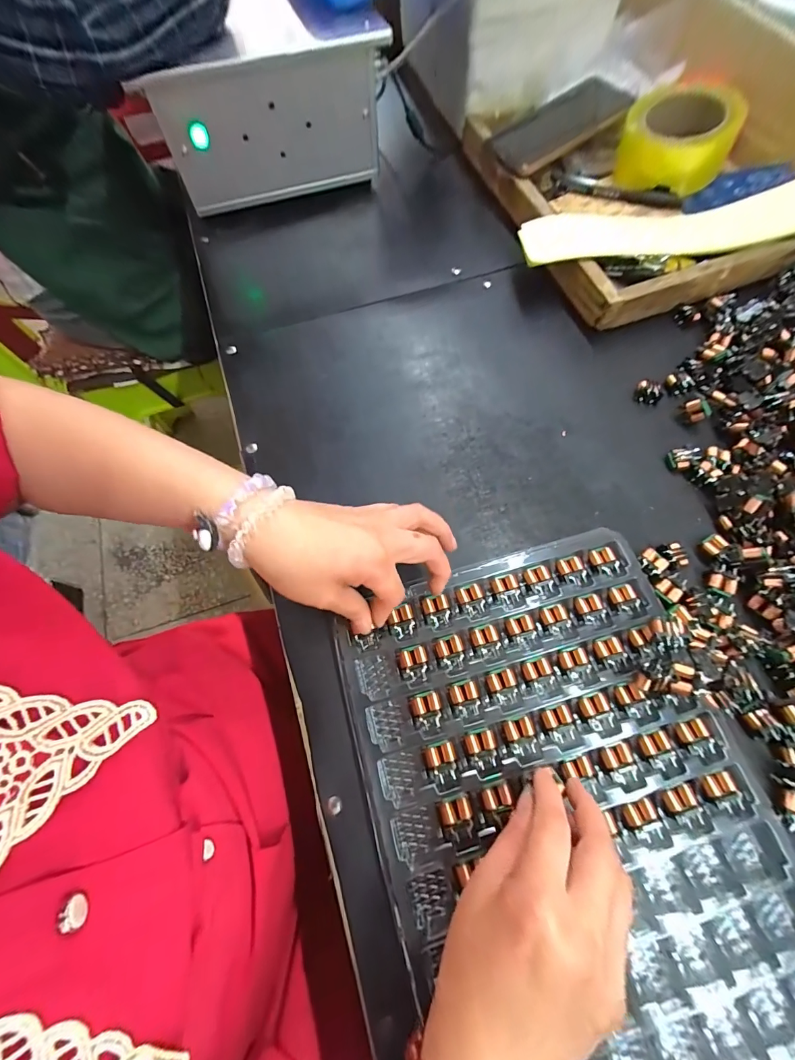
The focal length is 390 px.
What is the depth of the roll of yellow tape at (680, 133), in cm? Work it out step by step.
Endpoints: (619, 140), (737, 139)
Real size ≈ 13.1 cm
Size in pixels = sqrt((737 - 619)^2 + (140 - 139)^2) = 118 px
Distance from the camera = focal length * real size / size in pixels = 390 * 13.1 / 118 = 43.3 cm
